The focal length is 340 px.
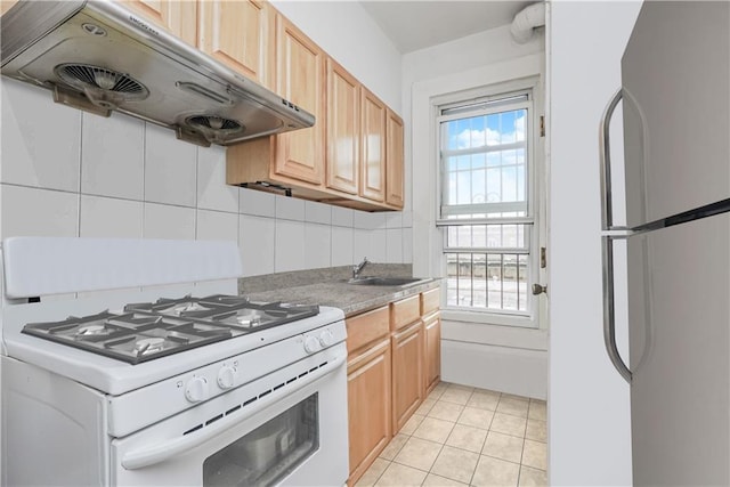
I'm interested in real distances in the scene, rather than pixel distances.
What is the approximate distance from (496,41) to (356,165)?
1.64 m

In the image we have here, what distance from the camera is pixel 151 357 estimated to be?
2.31ft

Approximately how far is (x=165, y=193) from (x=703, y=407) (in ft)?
5.23

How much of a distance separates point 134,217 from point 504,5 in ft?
8.87

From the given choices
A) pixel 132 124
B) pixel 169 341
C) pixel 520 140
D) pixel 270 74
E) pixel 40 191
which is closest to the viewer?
pixel 169 341

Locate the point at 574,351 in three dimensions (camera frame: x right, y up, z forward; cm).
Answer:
(71, -37, 115)

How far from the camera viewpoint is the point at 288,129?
4.70ft

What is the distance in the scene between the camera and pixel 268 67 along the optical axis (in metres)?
1.48

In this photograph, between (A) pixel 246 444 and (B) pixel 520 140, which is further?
(B) pixel 520 140

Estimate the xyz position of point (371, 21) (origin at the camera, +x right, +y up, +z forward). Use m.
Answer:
(0.05, 1.71, 2.60)

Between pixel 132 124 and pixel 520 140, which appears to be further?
pixel 520 140

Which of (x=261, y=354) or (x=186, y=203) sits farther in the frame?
(x=186, y=203)

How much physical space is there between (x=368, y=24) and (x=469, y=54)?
2.80 ft

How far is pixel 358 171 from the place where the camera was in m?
2.17

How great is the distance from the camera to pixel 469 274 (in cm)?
290

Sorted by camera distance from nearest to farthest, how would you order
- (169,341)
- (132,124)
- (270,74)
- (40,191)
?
(169,341)
(40,191)
(132,124)
(270,74)

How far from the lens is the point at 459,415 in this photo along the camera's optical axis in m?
2.24

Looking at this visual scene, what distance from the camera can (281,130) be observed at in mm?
1428

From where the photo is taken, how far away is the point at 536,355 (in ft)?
8.25

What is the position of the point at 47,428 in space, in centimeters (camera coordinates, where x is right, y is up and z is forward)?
(-70, -41, 75)

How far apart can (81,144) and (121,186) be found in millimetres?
169

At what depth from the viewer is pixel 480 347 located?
2709mm

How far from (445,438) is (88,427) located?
6.00 ft
